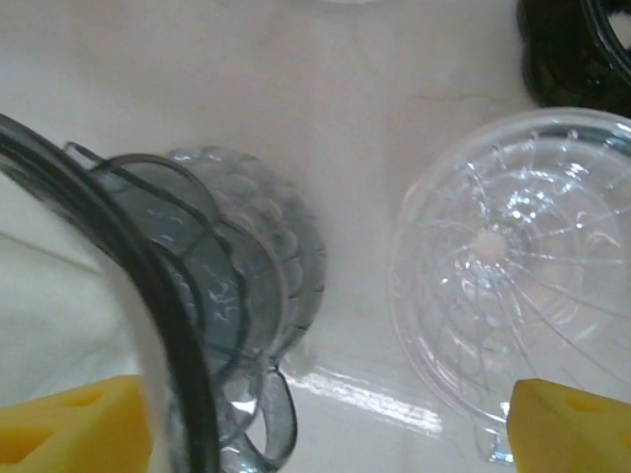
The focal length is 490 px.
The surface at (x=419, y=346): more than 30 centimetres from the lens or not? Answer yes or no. No.
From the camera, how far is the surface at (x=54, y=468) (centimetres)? Its depth is about 6.3 centimetres.
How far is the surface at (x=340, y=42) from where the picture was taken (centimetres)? Looks like 22.7 centimetres.
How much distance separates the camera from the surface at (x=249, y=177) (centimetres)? About 23.8 centimetres from the camera.
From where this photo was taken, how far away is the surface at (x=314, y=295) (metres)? About 0.238 metres.
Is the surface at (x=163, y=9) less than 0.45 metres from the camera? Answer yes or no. Yes.
